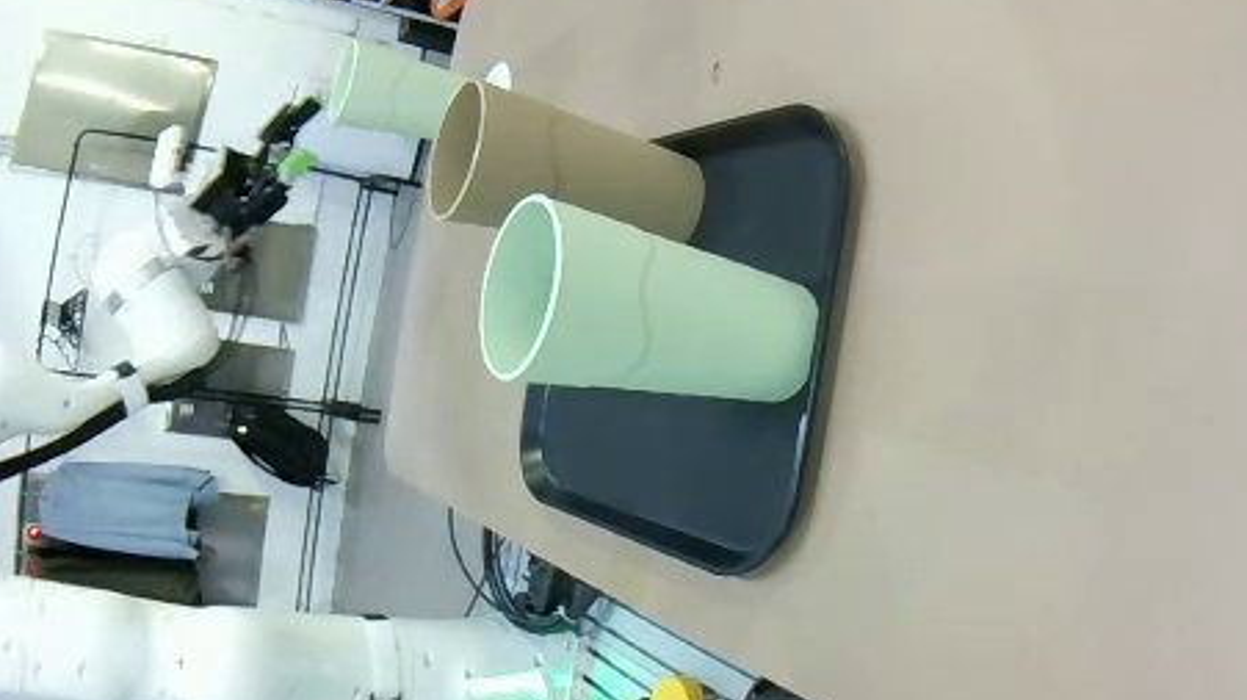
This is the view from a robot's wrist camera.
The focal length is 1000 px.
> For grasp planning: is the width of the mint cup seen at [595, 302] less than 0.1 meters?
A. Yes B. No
A. Yes
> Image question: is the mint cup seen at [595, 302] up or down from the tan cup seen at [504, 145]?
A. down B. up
A. down
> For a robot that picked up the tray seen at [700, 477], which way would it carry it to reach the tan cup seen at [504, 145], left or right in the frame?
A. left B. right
A. left
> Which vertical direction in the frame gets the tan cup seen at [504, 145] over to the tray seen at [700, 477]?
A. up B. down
B. down
